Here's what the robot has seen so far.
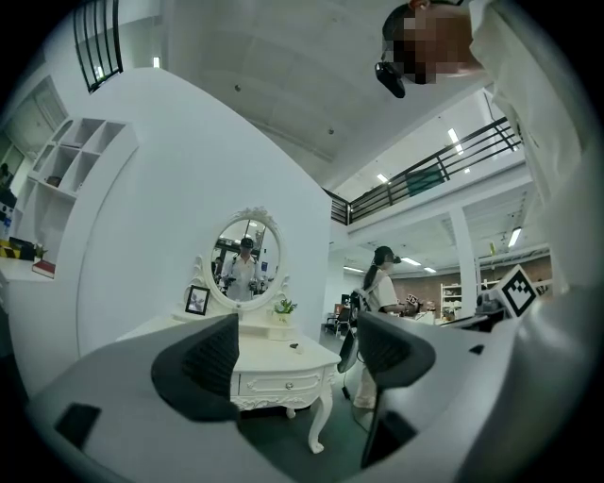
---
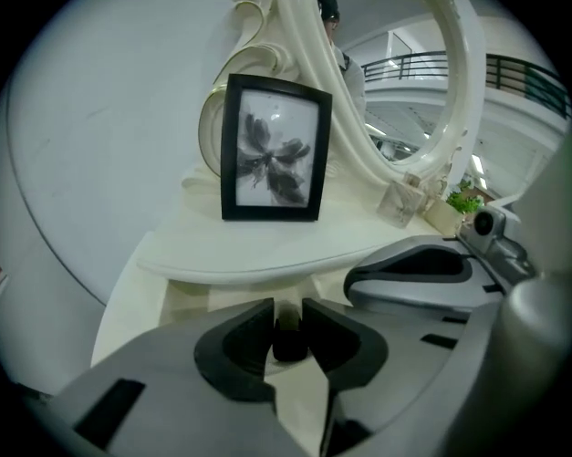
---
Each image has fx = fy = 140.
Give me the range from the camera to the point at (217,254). 11.0 cm.
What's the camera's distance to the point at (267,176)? 14.1 cm.
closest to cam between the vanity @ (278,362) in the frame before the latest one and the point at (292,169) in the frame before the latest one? The vanity @ (278,362) in the frame before the latest one.
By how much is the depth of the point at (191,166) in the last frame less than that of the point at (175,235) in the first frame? 55.8 cm.
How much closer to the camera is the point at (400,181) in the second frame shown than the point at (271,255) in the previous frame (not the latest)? 83.5 cm.
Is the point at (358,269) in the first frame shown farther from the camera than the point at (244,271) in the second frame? Yes.
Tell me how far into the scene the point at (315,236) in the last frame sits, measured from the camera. 15.3 cm.
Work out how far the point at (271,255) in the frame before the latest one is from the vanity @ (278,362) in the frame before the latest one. 68.4 cm.
